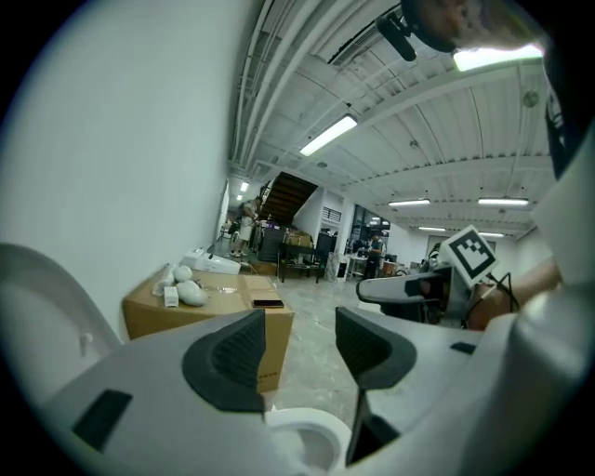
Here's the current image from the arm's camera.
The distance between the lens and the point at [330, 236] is 4235 millimetres.
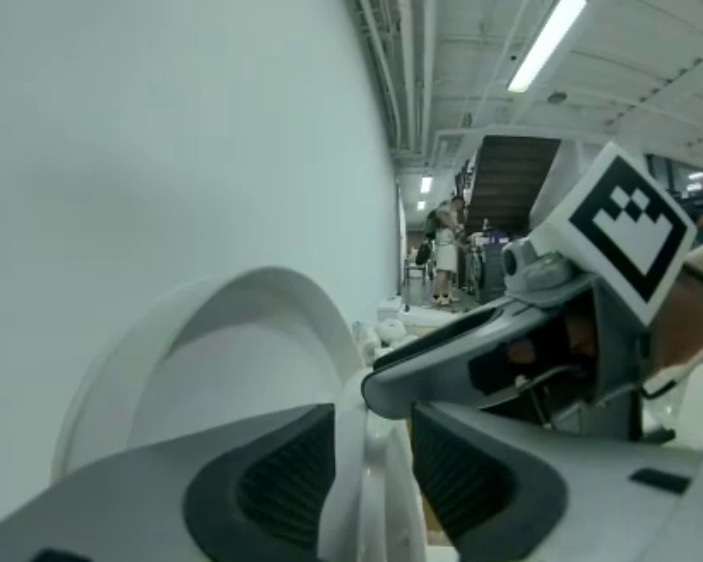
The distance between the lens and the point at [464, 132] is 2916 millimetres.
